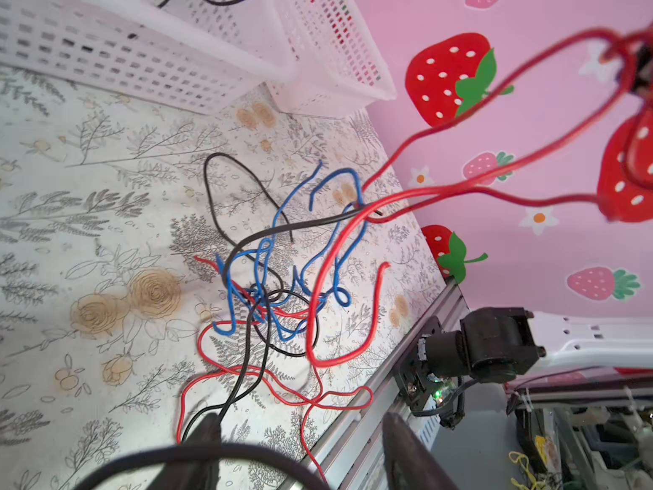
Question: To back away from the white basket seen at x=151, y=50, should the gripper move toward the left or right side of the image?
Answer: right

Question: To get the white basket seen at x=151, y=50 more centred, should the arm rotate the camera a bit right?
Answer: no

